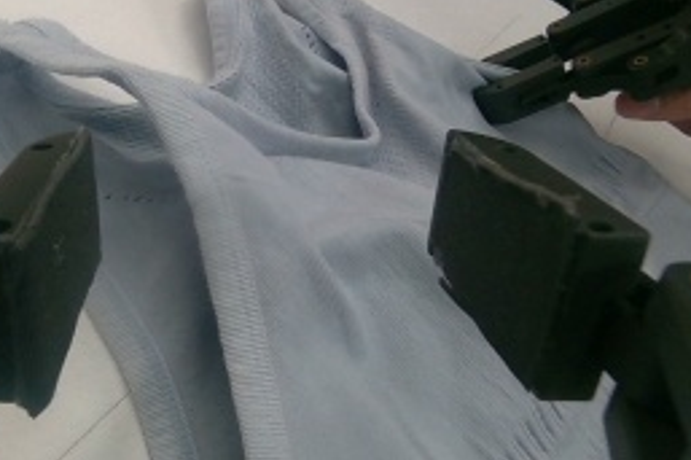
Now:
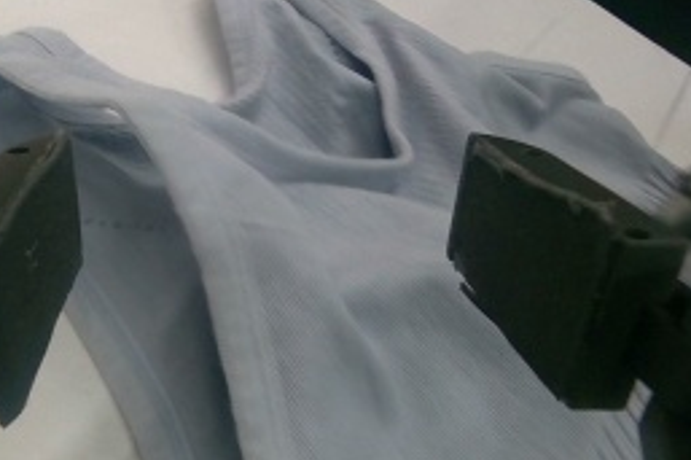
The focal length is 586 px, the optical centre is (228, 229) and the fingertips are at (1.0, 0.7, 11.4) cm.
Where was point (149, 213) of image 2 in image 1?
[137, 186]
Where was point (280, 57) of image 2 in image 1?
[260, 45]
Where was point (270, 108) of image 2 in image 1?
[247, 90]
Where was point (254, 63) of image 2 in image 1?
[233, 48]
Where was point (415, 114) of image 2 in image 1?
[383, 100]
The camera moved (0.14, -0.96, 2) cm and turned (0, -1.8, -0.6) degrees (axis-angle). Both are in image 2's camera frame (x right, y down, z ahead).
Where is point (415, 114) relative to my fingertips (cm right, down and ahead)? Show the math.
Match in image 1: (383, 100)
Lens distortion: small
With the camera's turn undone = (383, 100) rotated by (0, 1.8, 0.6) degrees = (404, 101)
Disparity in y = 101 - 114 = -13 px
Pixels from centre = 101 - 229 = -128 px
Depth = (focal length * move down - pixels from centre * move ahead) / disparity = (586 * (-0.96) - (-128) * 2) / (-13) = (-562.56 - (-256)) / (-13) = -306.56 / (-13) = 23.6 cm
Right of the camera = (x - centre x) * depth / focal length = (415 - 228) * 23.6 / 586 = 7.5 cm
Down from the camera = (y - centre y) * depth / focal length = (114 - 229) * 23.6 / 586 = -4.6 cm
From the fingertips = (right, down, depth) - fingertips = (7.5, -4.6, 23.6) - (1.0, 0.7, 11.4) = (6.5, -5.3, 12.2) cm
Between the fingers? no
